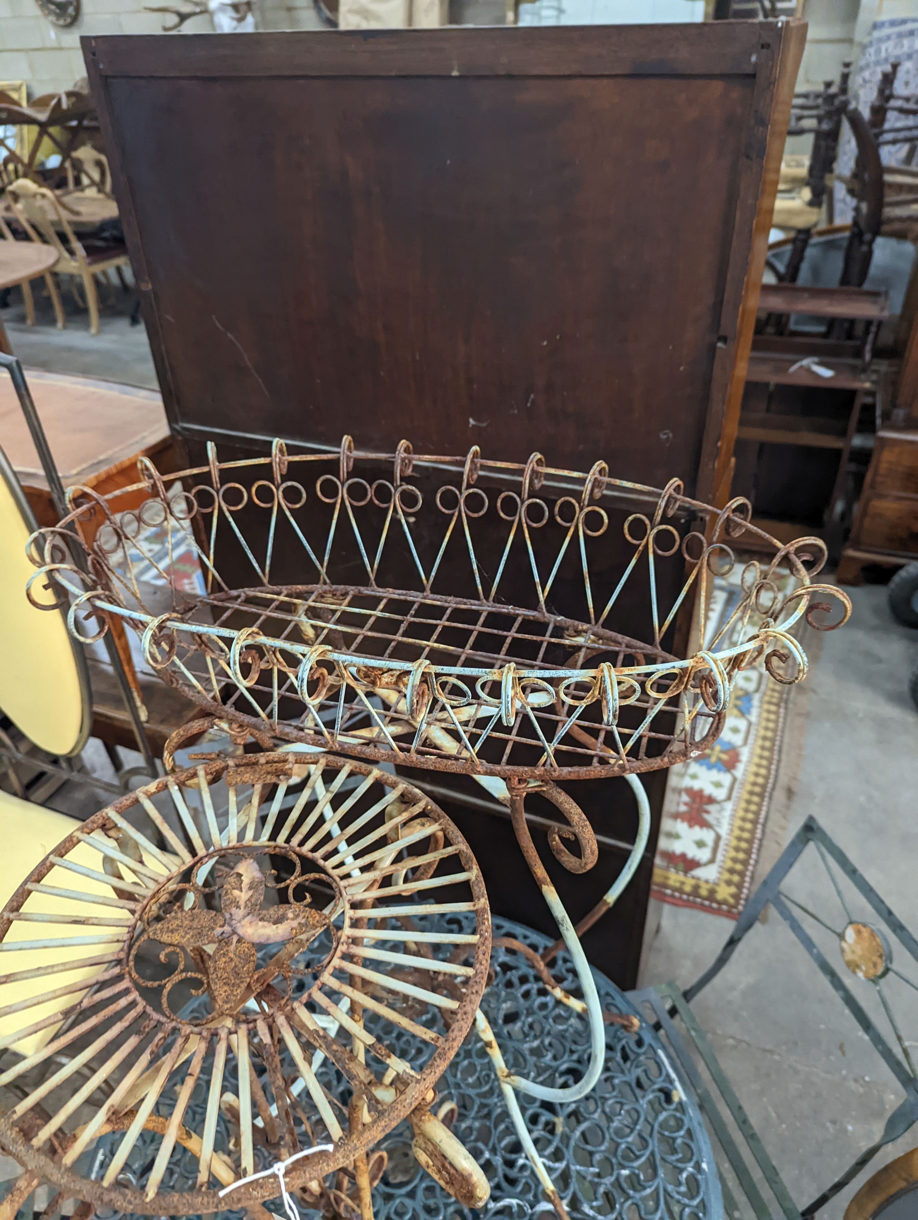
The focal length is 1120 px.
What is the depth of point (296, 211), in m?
1.255
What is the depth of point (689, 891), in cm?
191.0
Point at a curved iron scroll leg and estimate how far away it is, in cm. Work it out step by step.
Position in the image: (574, 954)
Edges: (526, 781), (582, 1096)
Span in pixels = √((582 - 526)² + (1096 - 781)²) = 320 px
Physical span ≈ 32.4 cm
Depth = focal length · physical span / span in pixels = 1120 · 32.4 / 320 = 113.4 cm
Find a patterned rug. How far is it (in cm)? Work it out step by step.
Position in the image: (723, 788)
Edges: (699, 908), (740, 561)
Span in pixels = √((740 - 699)² + (908 - 561)²) = 349 px
Physical span ≈ 64.6 cm
Depth = focal length · physical span / span in pixels = 1120 · 64.6 / 349 = 207.3 cm
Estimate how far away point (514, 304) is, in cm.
121.3
